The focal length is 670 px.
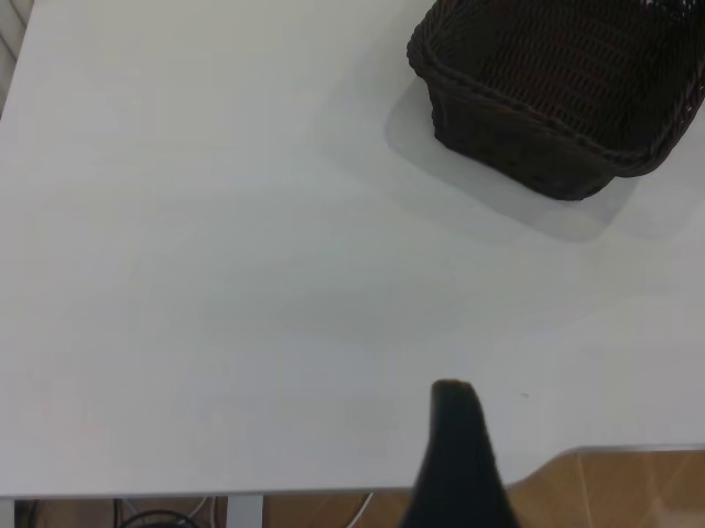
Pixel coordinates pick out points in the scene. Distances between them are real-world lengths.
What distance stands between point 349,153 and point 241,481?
273mm

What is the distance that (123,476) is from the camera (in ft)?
1.441

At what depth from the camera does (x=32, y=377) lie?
46.8cm

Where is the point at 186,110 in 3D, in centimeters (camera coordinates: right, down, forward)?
(-14.7, -13.8, 57.7)

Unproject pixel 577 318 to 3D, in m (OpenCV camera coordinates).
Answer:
(0.158, 0.034, 0.494)

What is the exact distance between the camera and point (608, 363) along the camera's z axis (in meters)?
0.478

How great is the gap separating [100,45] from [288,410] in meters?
0.380

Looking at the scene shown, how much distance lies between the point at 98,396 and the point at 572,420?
12.66 inches

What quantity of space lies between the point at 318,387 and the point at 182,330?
4.24 inches

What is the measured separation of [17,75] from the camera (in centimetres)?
59.2

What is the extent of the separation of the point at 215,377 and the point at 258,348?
36 mm

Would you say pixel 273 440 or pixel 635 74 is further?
pixel 635 74

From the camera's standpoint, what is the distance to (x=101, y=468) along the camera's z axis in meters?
0.442

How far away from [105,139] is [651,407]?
18.37 inches

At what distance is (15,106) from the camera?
1.888ft

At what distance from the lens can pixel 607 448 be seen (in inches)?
17.67

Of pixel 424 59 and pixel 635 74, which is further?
pixel 635 74

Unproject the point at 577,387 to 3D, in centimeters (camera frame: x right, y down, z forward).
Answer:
(15.1, 8.0, 47.0)

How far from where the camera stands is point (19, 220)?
0.525m

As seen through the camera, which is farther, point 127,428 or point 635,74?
point 635,74

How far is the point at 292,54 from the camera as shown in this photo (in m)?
0.609
